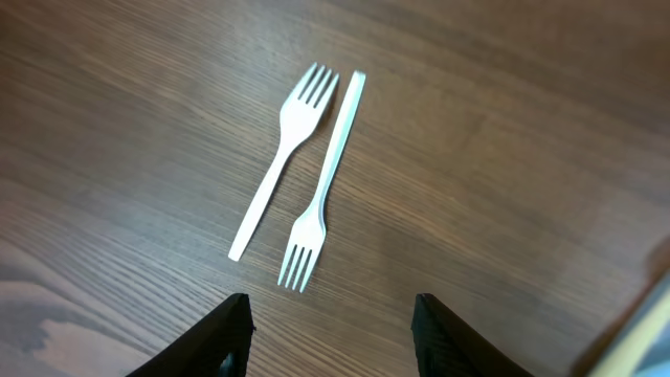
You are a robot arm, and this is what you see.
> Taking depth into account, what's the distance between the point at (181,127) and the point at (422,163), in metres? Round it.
0.19 metres
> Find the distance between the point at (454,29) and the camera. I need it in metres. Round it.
0.24 metres
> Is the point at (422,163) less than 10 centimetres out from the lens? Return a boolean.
False
